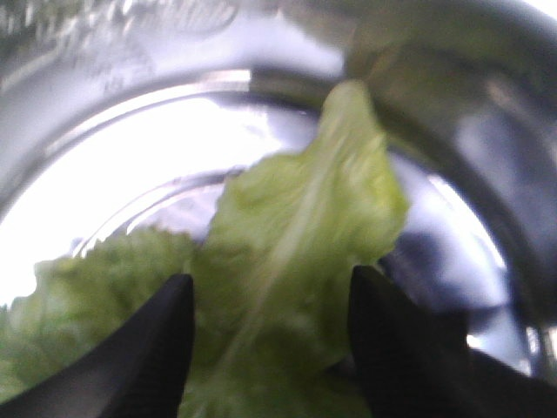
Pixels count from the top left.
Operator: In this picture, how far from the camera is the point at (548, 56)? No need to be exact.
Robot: 0.09 m
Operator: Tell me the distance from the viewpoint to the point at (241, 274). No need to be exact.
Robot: 0.13 m
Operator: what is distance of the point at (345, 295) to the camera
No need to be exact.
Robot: 0.13 m
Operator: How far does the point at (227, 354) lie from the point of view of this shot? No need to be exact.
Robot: 0.13 m
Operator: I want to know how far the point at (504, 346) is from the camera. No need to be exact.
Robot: 0.13 m
